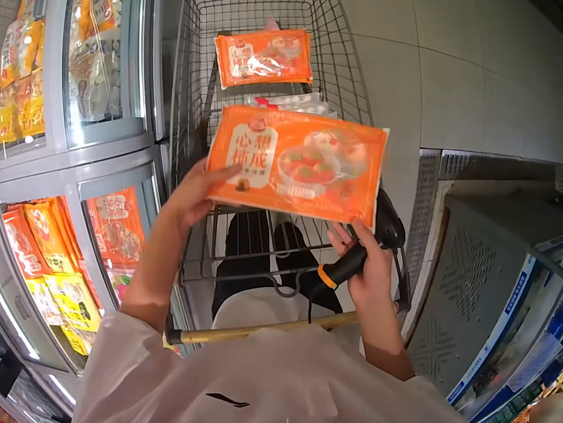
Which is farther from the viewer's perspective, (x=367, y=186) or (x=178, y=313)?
(x=178, y=313)

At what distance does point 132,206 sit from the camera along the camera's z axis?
0.671m

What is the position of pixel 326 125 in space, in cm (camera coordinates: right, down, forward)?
(7.2, -13.5, 40.7)

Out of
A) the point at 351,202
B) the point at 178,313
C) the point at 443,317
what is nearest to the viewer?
the point at 351,202

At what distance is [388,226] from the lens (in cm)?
36.4

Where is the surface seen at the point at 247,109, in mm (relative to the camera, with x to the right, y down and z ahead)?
(-54, -166, 417)

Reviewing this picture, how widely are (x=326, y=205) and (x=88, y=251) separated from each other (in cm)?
48.6

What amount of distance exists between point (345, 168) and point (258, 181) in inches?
5.20

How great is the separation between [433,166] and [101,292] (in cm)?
176.7

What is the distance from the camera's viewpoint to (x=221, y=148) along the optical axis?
404 millimetres

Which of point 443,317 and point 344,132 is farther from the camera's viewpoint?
point 443,317

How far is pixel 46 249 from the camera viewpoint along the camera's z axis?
65.6cm

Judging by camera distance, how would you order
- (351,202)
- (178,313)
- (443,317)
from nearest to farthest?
(351,202)
(178,313)
(443,317)

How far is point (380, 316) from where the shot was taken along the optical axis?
35.2cm

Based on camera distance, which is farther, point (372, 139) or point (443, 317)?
point (443, 317)

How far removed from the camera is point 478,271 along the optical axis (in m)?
1.252

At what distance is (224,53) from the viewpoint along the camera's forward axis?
67.6cm

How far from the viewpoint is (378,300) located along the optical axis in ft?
1.151

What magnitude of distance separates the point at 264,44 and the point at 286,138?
476mm

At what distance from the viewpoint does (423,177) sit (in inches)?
58.62

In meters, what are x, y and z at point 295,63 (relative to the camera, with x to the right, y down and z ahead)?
(0.047, -0.438, 0.715)

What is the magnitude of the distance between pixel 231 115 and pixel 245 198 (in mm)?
139

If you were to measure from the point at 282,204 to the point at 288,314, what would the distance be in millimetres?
283
